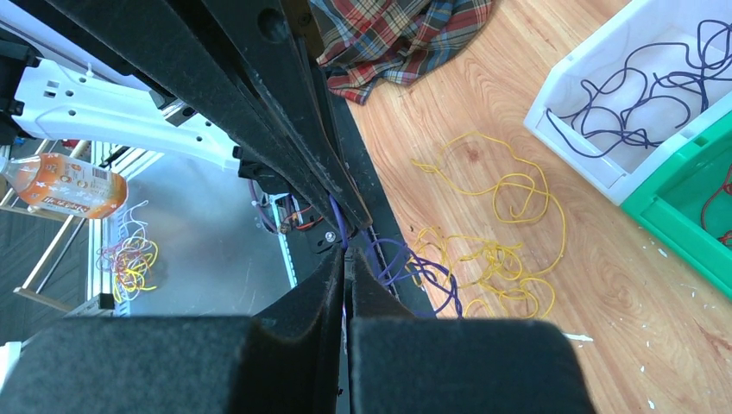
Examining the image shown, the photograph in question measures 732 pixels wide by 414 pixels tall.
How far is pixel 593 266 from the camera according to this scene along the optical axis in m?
0.343

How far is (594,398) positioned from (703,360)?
0.086 m

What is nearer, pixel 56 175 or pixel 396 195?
pixel 396 195

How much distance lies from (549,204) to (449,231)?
0.106 meters

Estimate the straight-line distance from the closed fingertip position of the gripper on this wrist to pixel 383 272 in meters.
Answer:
0.306

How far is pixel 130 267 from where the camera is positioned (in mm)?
667

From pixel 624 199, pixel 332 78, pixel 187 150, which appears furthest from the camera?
pixel 332 78

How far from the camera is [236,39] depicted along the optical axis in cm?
10.6

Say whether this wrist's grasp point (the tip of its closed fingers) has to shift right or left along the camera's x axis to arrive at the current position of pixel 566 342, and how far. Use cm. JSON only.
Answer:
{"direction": "right", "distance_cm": 2.4}

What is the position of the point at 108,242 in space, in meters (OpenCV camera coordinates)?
(-0.505, 0.075, 0.730)

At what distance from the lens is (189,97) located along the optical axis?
0.109m

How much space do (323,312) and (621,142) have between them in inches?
15.18

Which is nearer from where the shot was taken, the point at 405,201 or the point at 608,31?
the point at 608,31

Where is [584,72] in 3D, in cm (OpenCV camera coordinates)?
(20.6, -12.3, 34.1)

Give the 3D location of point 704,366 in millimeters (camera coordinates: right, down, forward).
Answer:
(269, 127, 289)

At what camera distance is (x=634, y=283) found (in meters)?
0.325

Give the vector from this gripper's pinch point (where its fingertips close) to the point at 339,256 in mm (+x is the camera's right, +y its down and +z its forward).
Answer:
(-2, -2, -23)

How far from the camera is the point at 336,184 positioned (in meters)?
0.136

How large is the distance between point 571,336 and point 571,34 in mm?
327

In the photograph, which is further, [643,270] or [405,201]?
[405,201]

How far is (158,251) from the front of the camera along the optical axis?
2.133 feet

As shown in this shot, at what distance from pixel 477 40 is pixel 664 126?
231 millimetres

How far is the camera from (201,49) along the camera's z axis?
4.06 inches

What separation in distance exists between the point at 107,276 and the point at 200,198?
258 mm

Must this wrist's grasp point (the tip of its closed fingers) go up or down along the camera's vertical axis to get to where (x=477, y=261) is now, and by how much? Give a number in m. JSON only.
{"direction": "down", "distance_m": 0.041}

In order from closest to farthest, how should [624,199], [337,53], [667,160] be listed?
[667,160] → [624,199] → [337,53]

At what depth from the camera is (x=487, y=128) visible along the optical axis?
1.416ft
